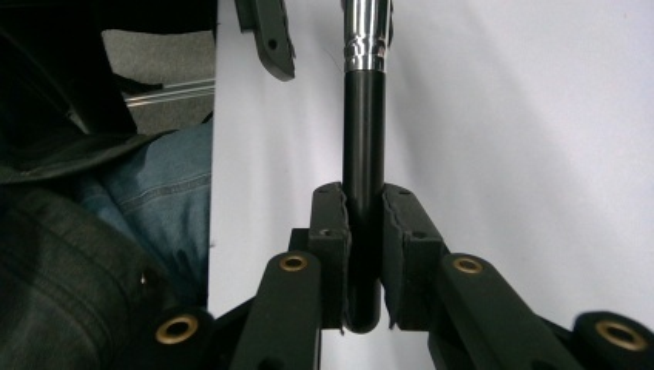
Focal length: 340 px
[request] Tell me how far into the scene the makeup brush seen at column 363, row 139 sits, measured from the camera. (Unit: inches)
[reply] That's 3.7 in.
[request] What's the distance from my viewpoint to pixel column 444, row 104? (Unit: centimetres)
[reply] Pixel column 444, row 104 sits about 21.4 cm away.
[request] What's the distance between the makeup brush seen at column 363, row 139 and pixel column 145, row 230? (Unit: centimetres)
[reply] Approximately 27.1 cm.
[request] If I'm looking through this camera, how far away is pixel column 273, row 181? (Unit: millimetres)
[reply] 194 mm, roughly.
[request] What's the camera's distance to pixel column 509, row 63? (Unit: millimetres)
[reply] 228 mm or so.
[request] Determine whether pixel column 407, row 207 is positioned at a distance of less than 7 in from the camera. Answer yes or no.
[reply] yes
